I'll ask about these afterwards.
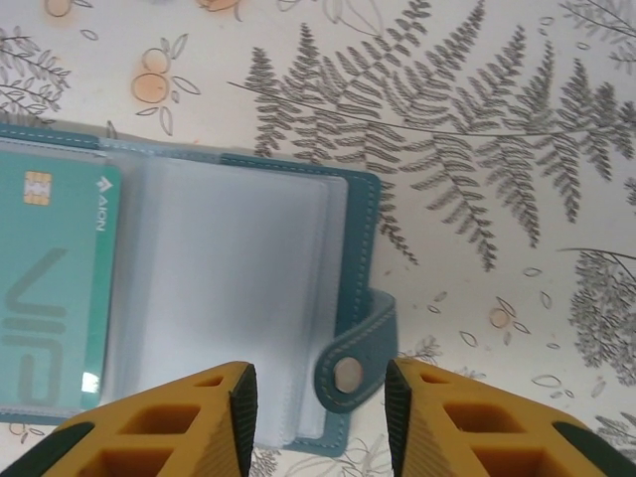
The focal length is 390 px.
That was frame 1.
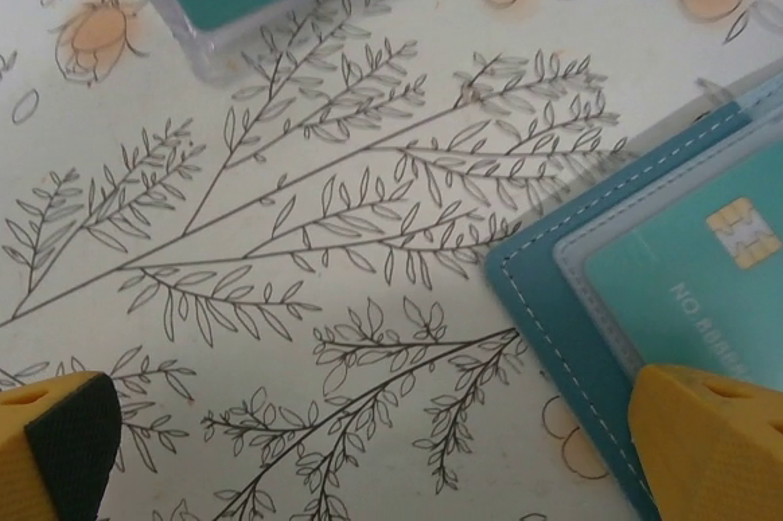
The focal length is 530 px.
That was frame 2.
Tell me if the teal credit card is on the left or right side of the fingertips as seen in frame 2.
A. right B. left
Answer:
A.
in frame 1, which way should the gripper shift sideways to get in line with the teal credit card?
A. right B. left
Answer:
B.
